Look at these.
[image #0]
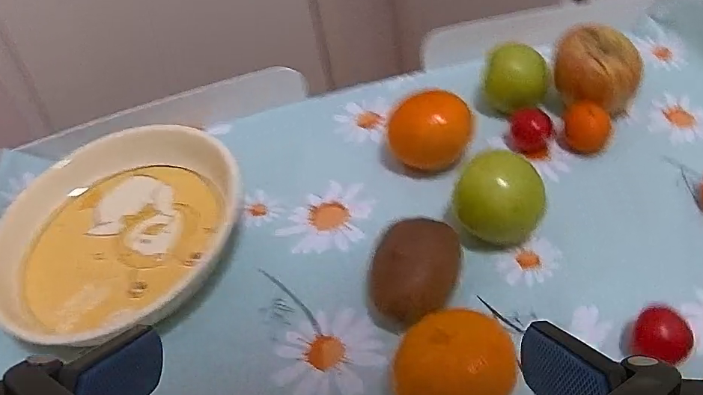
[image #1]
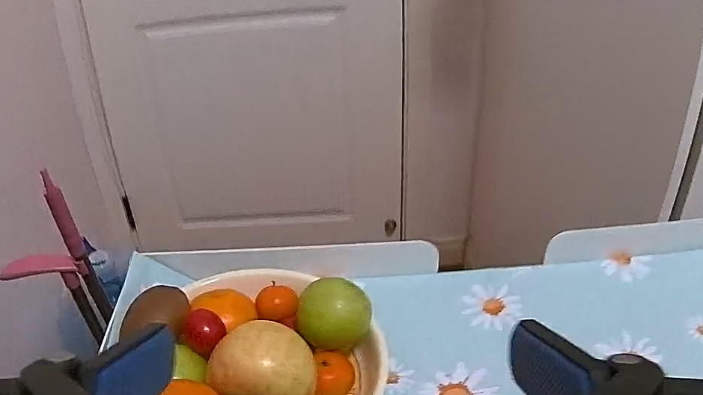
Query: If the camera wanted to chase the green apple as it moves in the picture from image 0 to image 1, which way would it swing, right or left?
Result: Left
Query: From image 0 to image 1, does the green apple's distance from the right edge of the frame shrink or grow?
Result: Grow
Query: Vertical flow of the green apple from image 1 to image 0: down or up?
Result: Up
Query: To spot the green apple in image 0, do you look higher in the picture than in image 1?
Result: Yes
